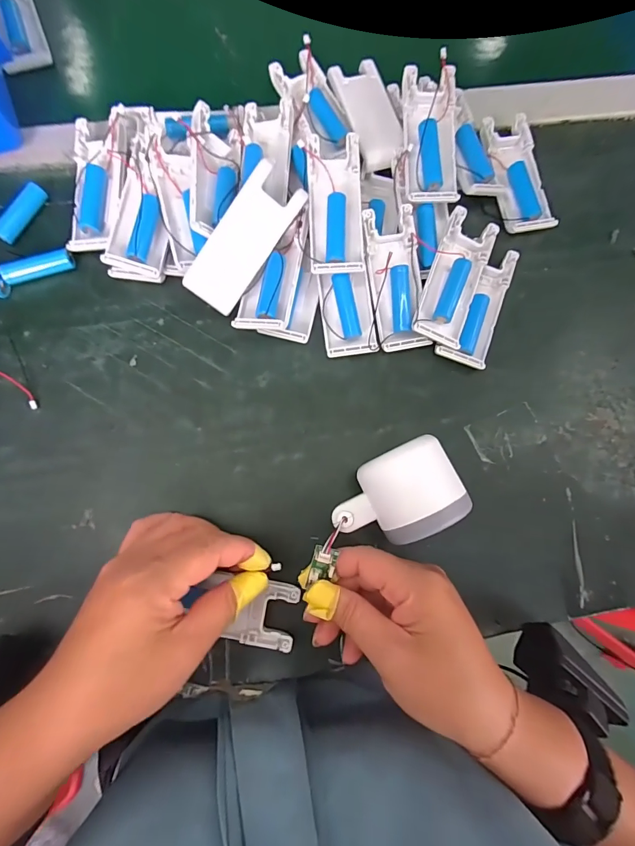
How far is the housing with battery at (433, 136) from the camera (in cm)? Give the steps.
Opposite edges: (443, 52), (447, 202)
Physical span ≈ 11.5 cm
Span in the image = sqrt((447 - 443)^2 + (202 - 52)^2) = 150 px
Focal length ≈ 390 px
Depth = focal length * physical span / span in the image = 390 * 11.5 / 150 = 29.9 cm
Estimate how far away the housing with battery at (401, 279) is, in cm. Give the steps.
Opposite edges: (370, 208), (391, 352)
Physical span ≈ 11.3 cm
Span in the image = sqrt((391 - 370)^2 + (352 - 208)^2) = 146 px
Depth = focal length * physical span / span in the image = 390 * 11.3 / 146 = 30.2 cm
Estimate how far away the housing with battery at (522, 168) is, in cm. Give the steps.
Opposite edges: (489, 117), (524, 233)
Physical span ≈ 10.4 cm
Span in the image = sqrt((524 - 489)^2 + (233 - 117)^2) = 121 px
Depth = focal length * physical span / span in the image = 390 * 10.4 / 121 = 33.5 cm
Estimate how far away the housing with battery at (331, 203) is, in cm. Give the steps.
Opposite edges: (313, 133), (321, 274)
Physical span ≈ 10.6 cm
Span in the image = sqrt((321 - 313)^2 + (274 - 133)^2) = 141 px
Depth = focal length * physical span / span in the image = 390 * 10.6 / 141 = 29.3 cm
